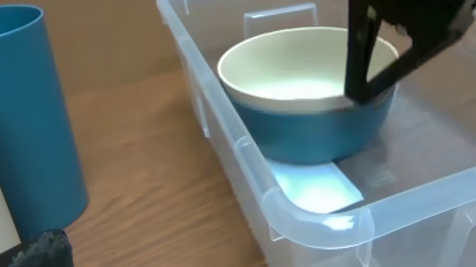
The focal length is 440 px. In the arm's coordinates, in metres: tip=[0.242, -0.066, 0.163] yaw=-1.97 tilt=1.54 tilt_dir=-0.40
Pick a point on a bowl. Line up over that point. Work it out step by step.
Bowl: at (281, 70)
Where the gripper would land: below the picture
Error right in the picture ~ -0.015 m
Error up in the picture ~ 0.358 m
Picture right, in the arm's axes = (cos(yaw), sin(yaw)) = (cos(-1.97), sin(-1.97)) = (-0.389, -0.921)
Picture up, in the arm's axes = (-sin(yaw), cos(yaw)) = (0.921, -0.389)
Move = error right * picture right + error up * picture up = -0.015 * (-0.389, -0.921) + 0.358 * (0.921, -0.389) = (0.336, -0.125) m
Target = tip + move = (0.242, -0.066) + (0.336, -0.125) = (0.578, -0.191) m
Distance to move = sqrt(0.336**2 + (-0.125)**2) = 0.358 m
Already lined up (within 0.02 m)? 0.358 >= 0.02, so no
